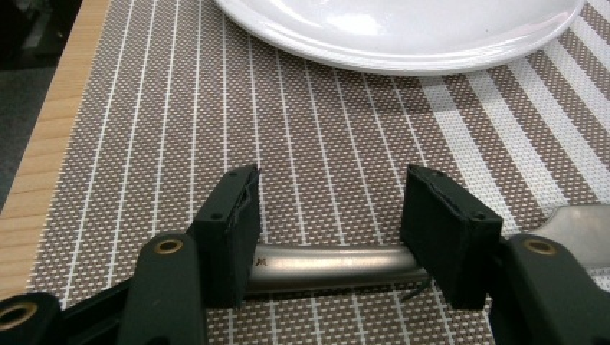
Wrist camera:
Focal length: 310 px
Q1. How long would a straight line from point (x=238, y=128) to point (x=22, y=214) be? Measure in metres. Tell me briefly.
A1. In the real scene, point (x=238, y=128) and point (x=22, y=214) are separated by 0.084 m, point to point.

Q2. Estimate how far from the lens point (x=322, y=245) is. Measure in metres. Tell me briefly.
A2. The distance between the lens and point (x=322, y=245) is 0.106 m.

Q3. Please compute the straight-line distance between point (x=435, y=35) and point (x=354, y=259). Measure in metres. Tell me briefly.
A3. A straight line from point (x=435, y=35) to point (x=354, y=259) would be 0.121 m long.

Q4. Depth reading at point (x=354, y=259)? Measure in metres. Tell me briefly.
A4. Along the camera's viewing axis, point (x=354, y=259) is 0.098 m out.

Q5. Work out how far point (x=494, y=150) is from the camera's viewpoint. Measure in metres. Tell me briefly.
A5. The range from the camera to point (x=494, y=150) is 0.124 m.

Q6. I'd like to know which is nearer the camera: point (x=22, y=214) or point (x=435, y=35). Tell me briefly.
A6. Between point (x=22, y=214) and point (x=435, y=35), the one closer to the camera is point (x=22, y=214).

Q7. If you stretched a string from point (x=494, y=150) straight to point (x=322, y=245), how long would it be? Measure in metres. Tell me briefly.
A7. Point (x=322, y=245) lies at a distance from point (x=494, y=150) of about 0.080 m.

